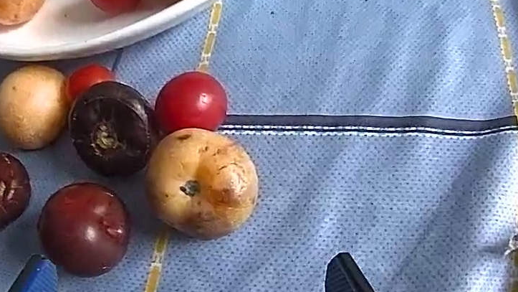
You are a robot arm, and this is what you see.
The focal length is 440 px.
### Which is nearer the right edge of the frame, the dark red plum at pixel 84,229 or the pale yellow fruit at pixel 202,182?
the pale yellow fruit

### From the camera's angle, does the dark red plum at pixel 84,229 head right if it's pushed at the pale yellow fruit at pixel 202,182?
yes

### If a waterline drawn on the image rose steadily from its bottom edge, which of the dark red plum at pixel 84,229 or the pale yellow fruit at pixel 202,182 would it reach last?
the pale yellow fruit

